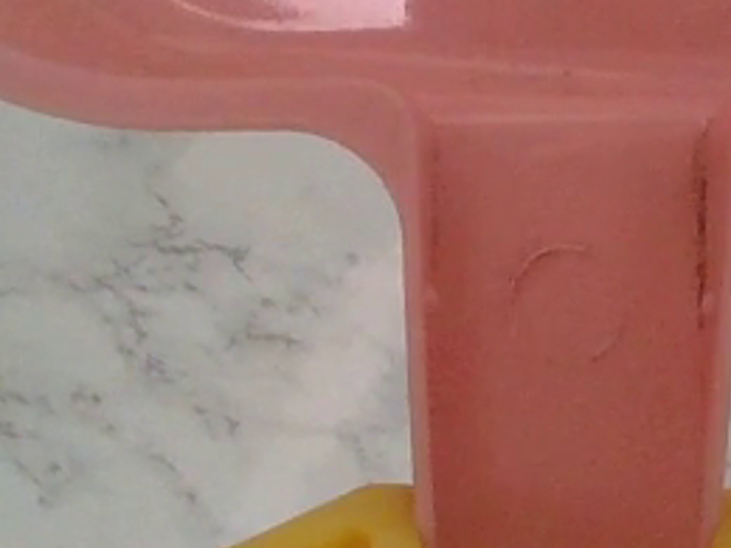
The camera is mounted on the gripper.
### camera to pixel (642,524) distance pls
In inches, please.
3.4

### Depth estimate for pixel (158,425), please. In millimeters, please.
342

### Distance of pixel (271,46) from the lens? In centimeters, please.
11.9

